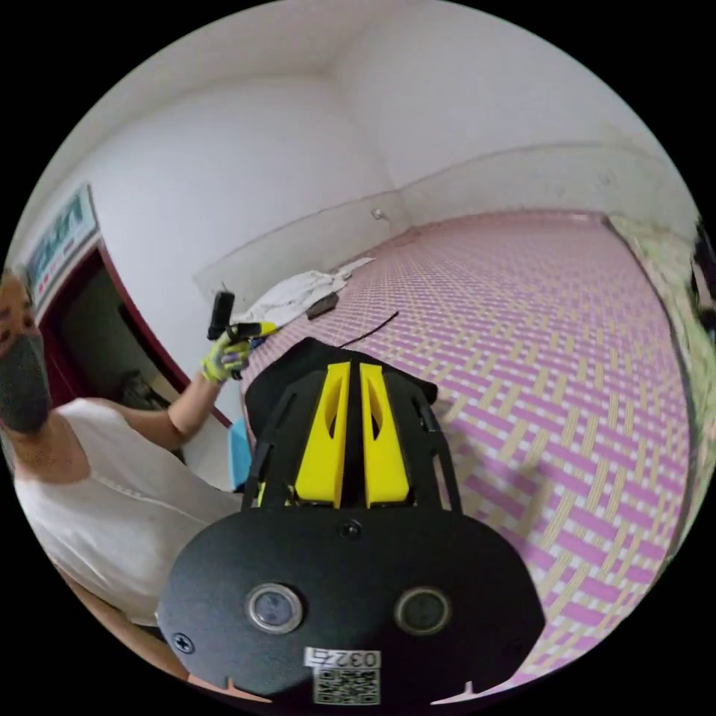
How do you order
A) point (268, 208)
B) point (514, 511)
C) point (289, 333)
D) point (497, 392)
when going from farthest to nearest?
point (268, 208) → point (289, 333) → point (497, 392) → point (514, 511)

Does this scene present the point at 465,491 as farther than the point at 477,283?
No

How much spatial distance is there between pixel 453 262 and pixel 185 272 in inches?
59.20

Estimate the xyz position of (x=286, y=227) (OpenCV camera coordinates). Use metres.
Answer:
(-0.485, -0.971, 1.248)

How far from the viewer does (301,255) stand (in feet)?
4.510

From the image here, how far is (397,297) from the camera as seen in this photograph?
0.623 m

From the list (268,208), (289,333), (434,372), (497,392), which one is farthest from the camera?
(268,208)

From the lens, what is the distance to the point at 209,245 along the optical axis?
1.032 metres

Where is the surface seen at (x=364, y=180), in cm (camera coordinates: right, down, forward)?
(8.0, -159.4, 139.8)

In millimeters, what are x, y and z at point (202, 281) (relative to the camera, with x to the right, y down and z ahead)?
(-982, -540, 1082)

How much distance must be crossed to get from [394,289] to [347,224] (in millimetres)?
1163

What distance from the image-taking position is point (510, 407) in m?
0.206

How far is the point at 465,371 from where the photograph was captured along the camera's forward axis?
0.934 feet

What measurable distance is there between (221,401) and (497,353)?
5.389ft

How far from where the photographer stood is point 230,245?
1105 millimetres

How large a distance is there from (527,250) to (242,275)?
1.535m

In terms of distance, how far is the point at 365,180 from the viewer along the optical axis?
55.28 inches

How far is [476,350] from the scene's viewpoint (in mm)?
305

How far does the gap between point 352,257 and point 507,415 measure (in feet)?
5.509

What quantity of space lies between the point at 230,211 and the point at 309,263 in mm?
686

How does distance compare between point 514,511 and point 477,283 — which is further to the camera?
point 477,283

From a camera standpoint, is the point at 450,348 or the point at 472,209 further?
the point at 472,209

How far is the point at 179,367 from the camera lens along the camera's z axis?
1146 mm
